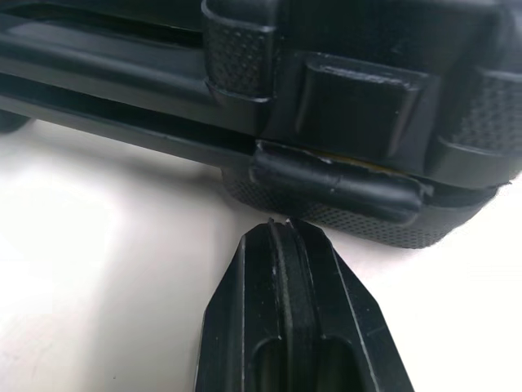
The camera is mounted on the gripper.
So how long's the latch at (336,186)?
Approx. 1.4 in
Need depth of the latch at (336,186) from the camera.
Approx. 2.6 in
